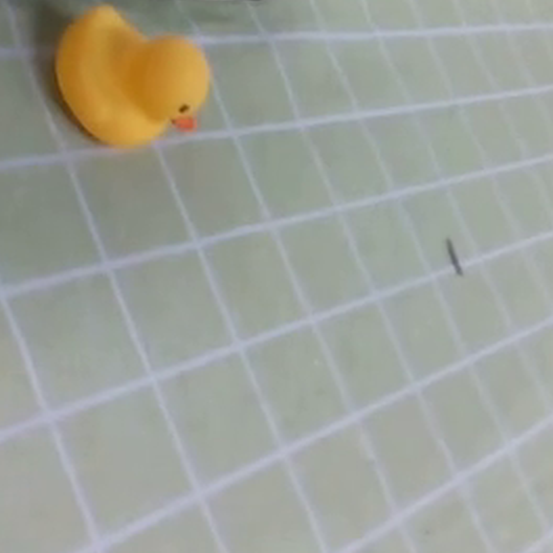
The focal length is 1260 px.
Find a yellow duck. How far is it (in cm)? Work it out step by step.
Position in the image: (128, 84)
Edges: (56, 53), (193, 111)
Apparent span = sqrt((193 - 56)^2 + (111 - 53)^2) = 149 px
Real span: about 5.2 cm
Distance = focal length * real span / apparent span = 1260 * 5.2 / 149 = 44.0 cm
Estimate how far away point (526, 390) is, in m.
0.585
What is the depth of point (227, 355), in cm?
44.7
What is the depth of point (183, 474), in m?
0.407
